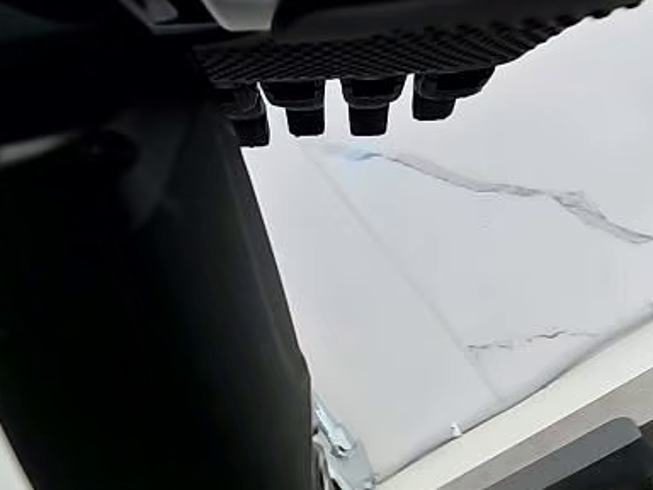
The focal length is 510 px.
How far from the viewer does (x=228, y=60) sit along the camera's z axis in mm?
64

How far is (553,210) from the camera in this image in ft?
1.539

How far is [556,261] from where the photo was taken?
0.471 metres

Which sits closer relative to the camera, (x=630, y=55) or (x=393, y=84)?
(x=393, y=84)

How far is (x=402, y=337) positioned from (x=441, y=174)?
0.169m

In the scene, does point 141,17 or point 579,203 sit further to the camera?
point 579,203

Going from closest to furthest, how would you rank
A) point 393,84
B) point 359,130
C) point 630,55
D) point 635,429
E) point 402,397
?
point 393,84 < point 359,130 < point 635,429 < point 630,55 < point 402,397

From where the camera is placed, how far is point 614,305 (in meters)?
0.458

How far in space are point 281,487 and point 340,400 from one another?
0.501 m

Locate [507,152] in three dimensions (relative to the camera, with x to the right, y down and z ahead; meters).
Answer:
(0.170, -0.087, 0.479)

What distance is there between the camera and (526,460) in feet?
1.210

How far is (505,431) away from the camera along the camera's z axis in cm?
44.5

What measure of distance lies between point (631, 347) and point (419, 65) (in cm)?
44.8

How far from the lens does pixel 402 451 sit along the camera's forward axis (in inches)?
20.89

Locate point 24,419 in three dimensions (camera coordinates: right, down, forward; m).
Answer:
(-0.031, 0.018, 0.053)

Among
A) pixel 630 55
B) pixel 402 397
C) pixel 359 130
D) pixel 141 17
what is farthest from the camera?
pixel 402 397

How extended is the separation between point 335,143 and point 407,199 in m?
0.096

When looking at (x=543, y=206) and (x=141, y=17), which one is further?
(x=543, y=206)

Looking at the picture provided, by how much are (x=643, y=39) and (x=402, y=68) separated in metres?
0.471

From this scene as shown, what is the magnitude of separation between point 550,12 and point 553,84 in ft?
1.496

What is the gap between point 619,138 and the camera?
44.7 centimetres

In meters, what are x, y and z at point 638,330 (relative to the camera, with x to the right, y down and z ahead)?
(0.273, 0.075, 0.453)

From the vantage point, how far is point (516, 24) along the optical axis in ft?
0.207
